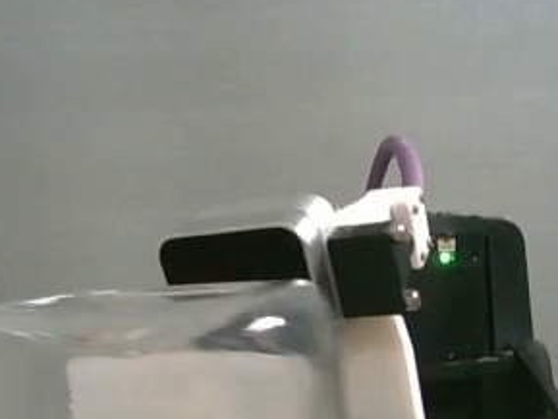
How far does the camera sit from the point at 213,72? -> Somewhere near 29.7 inches.
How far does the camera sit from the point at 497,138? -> Somewhere near 28.4 inches.
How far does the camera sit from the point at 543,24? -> Somewhere near 28.6 inches.
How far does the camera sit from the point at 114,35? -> Somewhere near 30.2 inches.
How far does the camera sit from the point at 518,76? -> Somewhere near 28.6 inches.
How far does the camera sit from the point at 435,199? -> Somewhere near 28.5 inches.
